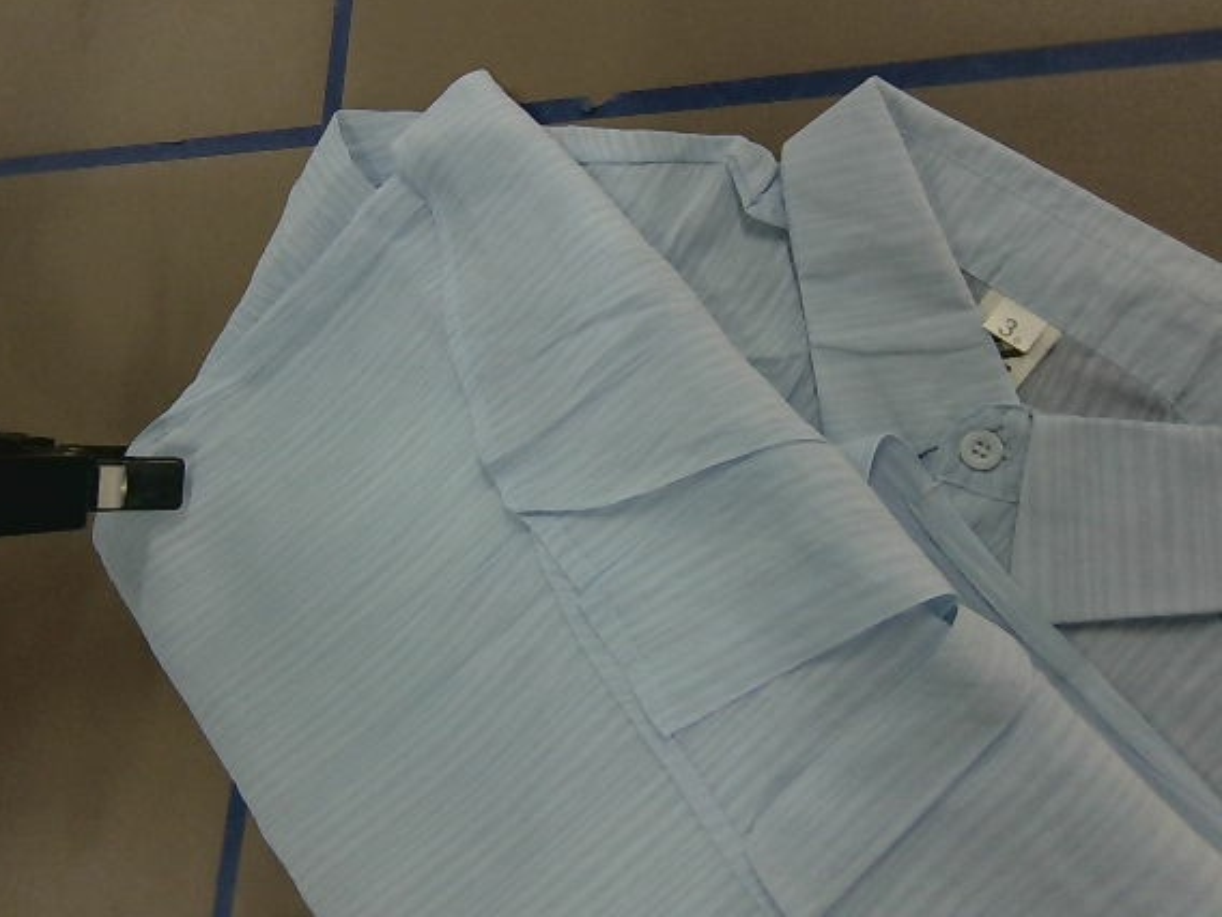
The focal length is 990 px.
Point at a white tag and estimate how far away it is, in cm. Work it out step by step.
Position in the image: (1022, 334)
Opposite edges: (983, 313), (1040, 360)
Apparent span = sqrt((1040 - 983)**2 + (360 - 313)**2) = 74 px
True span ~ 2.2 cm
Distance from the camera = focal length * true span / apparent span = 990 * 2.2 / 74 = 29.4 cm
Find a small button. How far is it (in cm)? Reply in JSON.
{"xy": [979, 448], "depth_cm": 31.2}
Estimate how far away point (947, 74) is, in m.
0.334
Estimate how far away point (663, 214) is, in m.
0.367
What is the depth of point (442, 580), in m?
0.376
